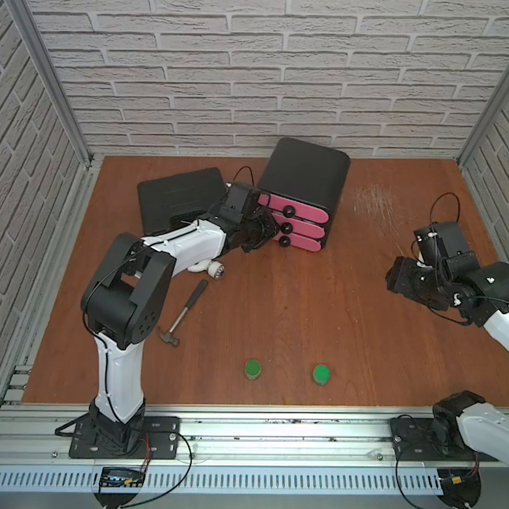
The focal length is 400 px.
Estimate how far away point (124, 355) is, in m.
0.532
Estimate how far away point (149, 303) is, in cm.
51.5
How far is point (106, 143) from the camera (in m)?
1.233
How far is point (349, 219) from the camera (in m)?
1.092
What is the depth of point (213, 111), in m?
1.140
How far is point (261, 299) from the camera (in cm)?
93.9
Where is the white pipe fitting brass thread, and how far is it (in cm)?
(216, 268), 94.8 cm
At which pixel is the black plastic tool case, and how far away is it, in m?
(171, 195), 1.070 m
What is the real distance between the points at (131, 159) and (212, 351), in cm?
65.7
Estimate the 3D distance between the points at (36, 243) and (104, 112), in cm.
40.5
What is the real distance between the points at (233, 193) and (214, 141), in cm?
48.5
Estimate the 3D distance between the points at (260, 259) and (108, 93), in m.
0.616
